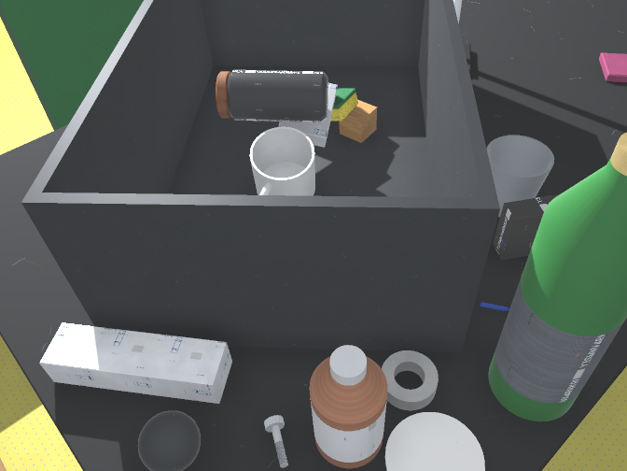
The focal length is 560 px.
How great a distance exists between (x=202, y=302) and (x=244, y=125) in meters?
0.416

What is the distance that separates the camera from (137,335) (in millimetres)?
602

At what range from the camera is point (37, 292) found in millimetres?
701

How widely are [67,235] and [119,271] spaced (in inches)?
2.36

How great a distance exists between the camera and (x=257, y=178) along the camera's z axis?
2.375 feet

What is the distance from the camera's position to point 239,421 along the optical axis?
57.3cm

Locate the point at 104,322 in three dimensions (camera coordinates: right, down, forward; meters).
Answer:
(-0.226, 0.094, 0.614)

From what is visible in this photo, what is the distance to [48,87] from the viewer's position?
1684 millimetres

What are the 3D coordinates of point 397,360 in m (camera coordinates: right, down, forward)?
(0.088, 0.131, 0.589)

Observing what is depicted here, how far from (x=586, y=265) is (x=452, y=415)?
9.52 inches

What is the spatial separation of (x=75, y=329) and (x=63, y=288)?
0.112 m

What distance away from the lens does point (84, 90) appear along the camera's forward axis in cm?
176.3

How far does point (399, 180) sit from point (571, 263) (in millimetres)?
422

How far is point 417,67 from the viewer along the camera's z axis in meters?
1.007

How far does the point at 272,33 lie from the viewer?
0.983m

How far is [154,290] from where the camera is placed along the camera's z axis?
56.4 cm

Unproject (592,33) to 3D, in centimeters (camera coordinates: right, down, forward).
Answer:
(53.8, -39.0, 107.0)
